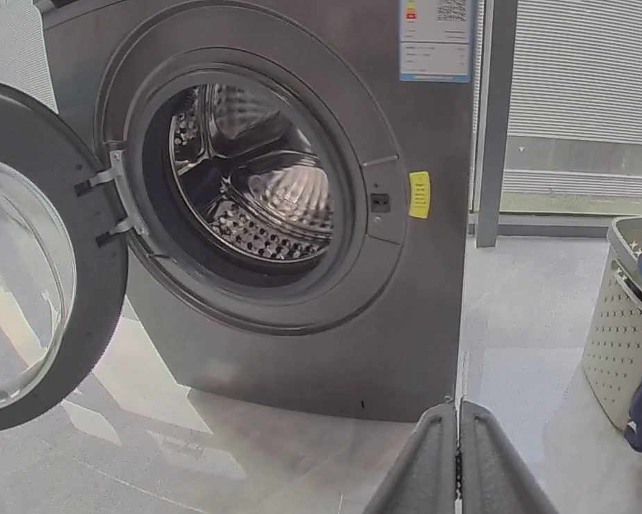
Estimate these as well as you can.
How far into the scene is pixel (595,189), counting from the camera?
Approx. 99.0 centimeters.
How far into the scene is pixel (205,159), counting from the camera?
Approx. 80.0 centimeters.
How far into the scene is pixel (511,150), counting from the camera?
Approx. 102.8 centimeters.
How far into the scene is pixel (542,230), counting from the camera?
Approx. 105.0 centimeters.
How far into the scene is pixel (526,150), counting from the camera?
Approx. 101.0 centimeters.
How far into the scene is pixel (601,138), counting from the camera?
Approx. 88.9 centimeters.
